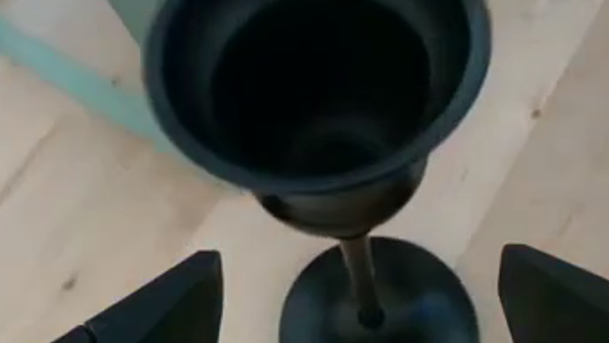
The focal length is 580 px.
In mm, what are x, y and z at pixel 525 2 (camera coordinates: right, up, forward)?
(99, 76, 259)

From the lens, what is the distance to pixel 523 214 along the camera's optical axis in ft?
0.711

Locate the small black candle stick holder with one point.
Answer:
(356, 196)

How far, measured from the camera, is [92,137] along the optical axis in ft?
0.863

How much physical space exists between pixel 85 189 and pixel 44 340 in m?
0.064

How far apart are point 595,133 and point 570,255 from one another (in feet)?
0.171

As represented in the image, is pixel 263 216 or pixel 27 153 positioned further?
pixel 27 153

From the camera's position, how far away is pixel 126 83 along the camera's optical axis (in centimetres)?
27.5

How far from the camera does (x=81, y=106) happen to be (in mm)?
272

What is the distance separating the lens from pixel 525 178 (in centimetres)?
22.3

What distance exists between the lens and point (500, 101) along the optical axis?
9.43 inches

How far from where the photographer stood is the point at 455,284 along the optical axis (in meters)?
0.206

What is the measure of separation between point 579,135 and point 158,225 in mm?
171

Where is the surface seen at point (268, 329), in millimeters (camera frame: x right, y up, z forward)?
(-13, -58, 212)

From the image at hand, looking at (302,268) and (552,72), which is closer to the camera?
(302,268)

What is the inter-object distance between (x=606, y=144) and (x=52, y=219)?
227 mm

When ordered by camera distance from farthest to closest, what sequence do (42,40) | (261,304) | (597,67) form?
(42,40) → (597,67) → (261,304)

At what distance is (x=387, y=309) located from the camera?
0.646 ft
